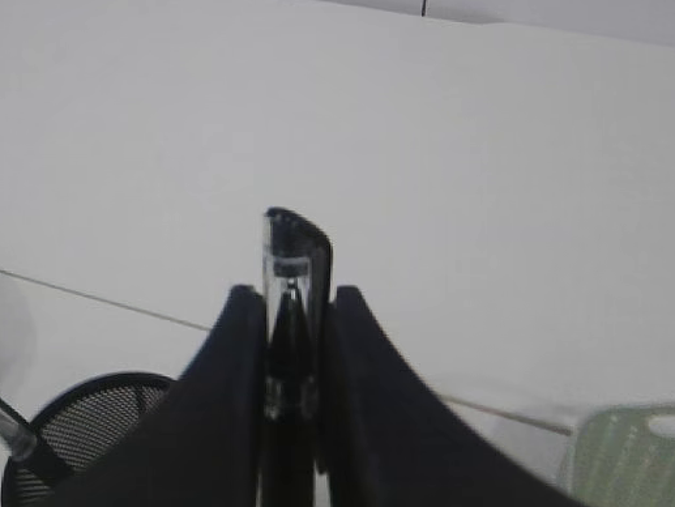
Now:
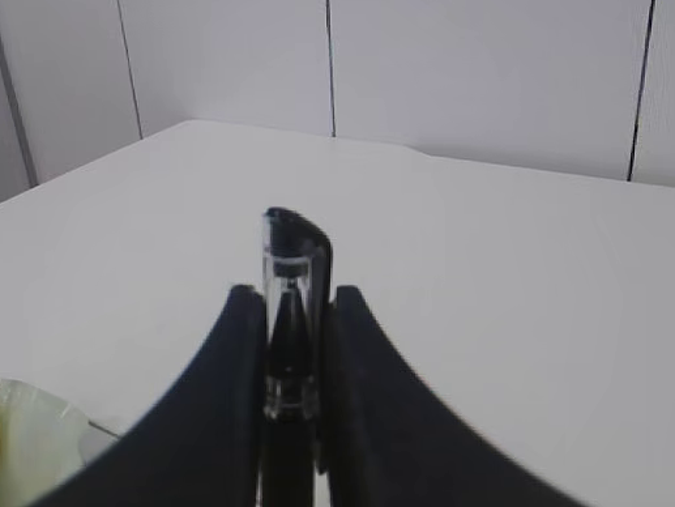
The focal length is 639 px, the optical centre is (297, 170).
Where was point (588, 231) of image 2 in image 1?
[382, 59]
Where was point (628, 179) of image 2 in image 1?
[423, 13]
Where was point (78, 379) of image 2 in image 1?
out of view
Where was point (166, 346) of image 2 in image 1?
out of view
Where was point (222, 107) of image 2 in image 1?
out of view
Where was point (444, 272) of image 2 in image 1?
[259, 99]
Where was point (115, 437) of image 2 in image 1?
out of view
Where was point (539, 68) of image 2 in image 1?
out of view
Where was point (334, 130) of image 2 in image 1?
out of view
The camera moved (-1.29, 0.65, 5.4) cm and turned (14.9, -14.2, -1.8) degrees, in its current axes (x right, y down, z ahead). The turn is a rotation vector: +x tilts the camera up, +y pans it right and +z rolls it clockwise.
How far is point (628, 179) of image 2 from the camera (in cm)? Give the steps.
In image 1: (423, 13)
Lens distortion: small
With the camera's turn undone = (423, 13) rotated by (-14.9, 14.2, 1.8) degrees = (597, 184)
Shift in x = 597 - 628 = -31 px
Pixels from centre = 597 - 297 = 300 px
Depth = (focal length * move right - pixels from centre * move ahead) / shift = (639 * (-1.29) - 300 * 5.4) / (-31) = (-824.31 - 1620) / (-31) = -2444.31 / (-31) = 78.8 cm
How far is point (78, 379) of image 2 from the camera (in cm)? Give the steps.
In image 1: out of view, so can't triangulate
Depth by eye ~ 50.8 cm
